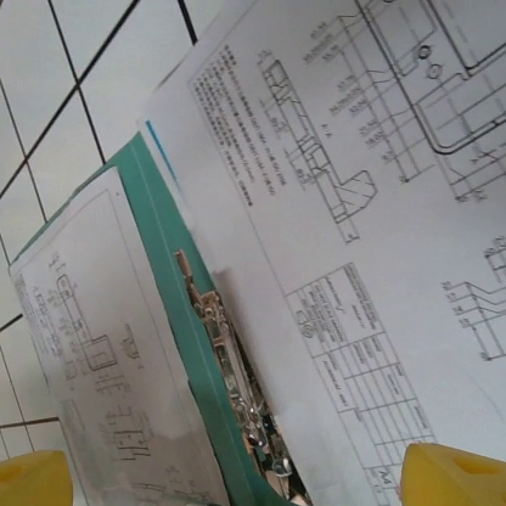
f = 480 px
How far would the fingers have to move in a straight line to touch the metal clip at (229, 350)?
~12.8 cm
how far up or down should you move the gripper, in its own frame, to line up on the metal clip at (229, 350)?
down: 4.9 cm
